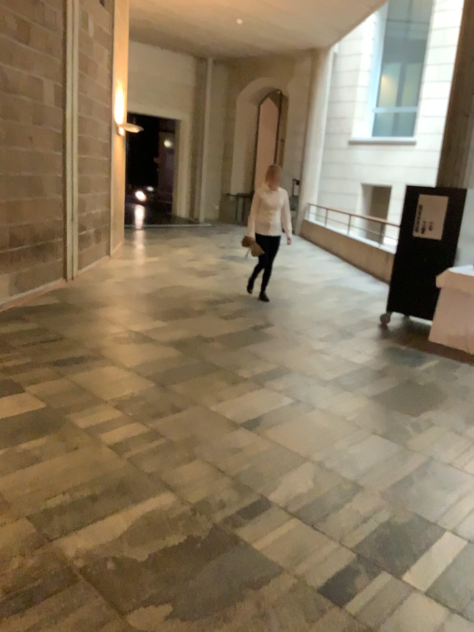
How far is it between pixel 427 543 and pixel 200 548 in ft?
3.25

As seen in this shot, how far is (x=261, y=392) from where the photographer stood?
3.81 metres

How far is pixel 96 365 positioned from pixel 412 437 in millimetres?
2332

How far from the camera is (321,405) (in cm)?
368

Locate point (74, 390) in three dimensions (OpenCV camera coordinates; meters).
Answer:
(-1.11, 0.51, 3.60)

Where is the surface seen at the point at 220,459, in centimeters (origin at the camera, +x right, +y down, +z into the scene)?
(-10, 78, 287)

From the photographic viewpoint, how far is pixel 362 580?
6.77ft

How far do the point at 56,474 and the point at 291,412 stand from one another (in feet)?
5.09

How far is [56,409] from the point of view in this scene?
3.29 m

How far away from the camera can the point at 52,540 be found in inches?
84.6

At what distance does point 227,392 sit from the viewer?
3.75 m

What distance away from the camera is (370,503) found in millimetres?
2562

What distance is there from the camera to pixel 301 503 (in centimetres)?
252

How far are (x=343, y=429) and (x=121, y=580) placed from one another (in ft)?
5.78

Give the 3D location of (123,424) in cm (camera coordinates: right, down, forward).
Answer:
(-68, 66, 317)

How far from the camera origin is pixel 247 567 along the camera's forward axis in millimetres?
2070

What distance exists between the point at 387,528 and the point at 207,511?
0.81 metres

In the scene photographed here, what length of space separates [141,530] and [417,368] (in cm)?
308
